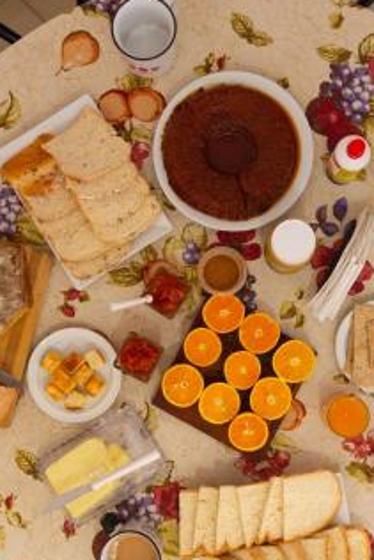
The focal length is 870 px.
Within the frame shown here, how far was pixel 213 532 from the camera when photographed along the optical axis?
1685 millimetres

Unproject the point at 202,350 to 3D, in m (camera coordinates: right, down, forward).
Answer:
(0.03, 0.14, 1.74)

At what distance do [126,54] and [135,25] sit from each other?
0.10 metres

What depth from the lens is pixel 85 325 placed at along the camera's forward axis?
1.79m

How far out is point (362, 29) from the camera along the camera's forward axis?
1.83 m

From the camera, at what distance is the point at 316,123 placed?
180cm

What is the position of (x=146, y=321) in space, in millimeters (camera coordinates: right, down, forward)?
(-84, 86, 1788)

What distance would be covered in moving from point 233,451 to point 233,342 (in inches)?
8.7

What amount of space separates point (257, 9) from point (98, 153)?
1.48ft

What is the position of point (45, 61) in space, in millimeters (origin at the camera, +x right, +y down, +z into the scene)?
(-291, -449, 1837)

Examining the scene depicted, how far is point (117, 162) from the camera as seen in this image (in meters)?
1.75

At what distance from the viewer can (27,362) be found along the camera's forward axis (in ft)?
5.83

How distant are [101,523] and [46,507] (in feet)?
0.38

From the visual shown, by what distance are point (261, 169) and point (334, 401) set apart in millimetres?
494

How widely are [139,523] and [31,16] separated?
5.99 feet

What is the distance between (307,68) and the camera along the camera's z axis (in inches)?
71.7

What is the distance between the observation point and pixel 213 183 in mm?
1781

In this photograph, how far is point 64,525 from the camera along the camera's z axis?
68.1 inches
